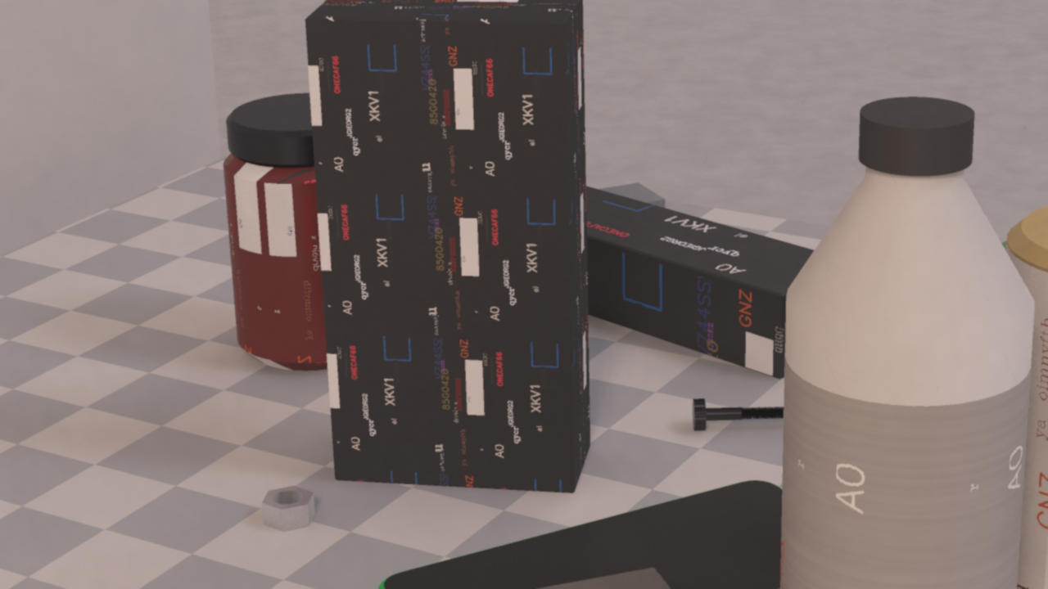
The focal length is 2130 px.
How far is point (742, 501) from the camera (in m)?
0.719
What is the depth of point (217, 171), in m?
1.107
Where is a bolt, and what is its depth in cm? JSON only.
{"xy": [729, 413], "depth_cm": 78.9}
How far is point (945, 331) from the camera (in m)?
0.552
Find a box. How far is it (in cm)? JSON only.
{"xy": [453, 240], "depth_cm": 71.9}
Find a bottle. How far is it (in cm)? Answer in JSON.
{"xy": [906, 375], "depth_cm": 55.5}
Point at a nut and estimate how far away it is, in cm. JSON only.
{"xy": [288, 508], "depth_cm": 72.3}
